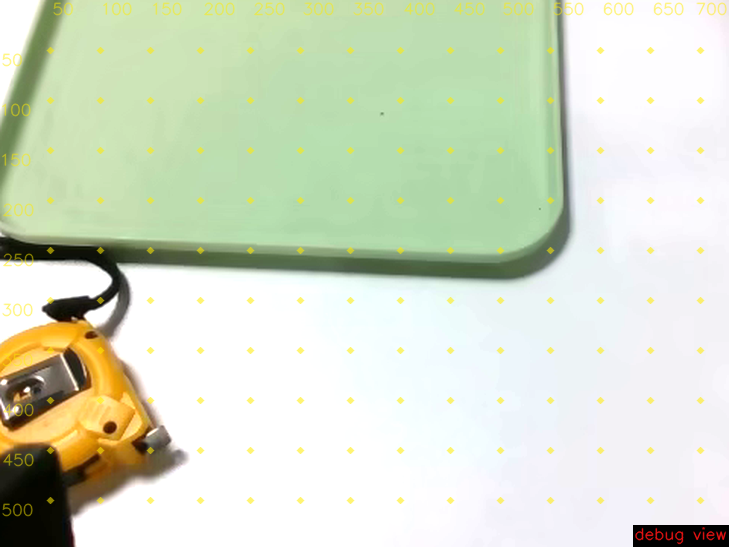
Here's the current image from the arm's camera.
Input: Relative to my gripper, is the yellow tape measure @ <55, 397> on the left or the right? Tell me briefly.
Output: Left.
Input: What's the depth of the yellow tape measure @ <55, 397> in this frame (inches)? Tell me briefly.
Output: Close to 13.9 inches.
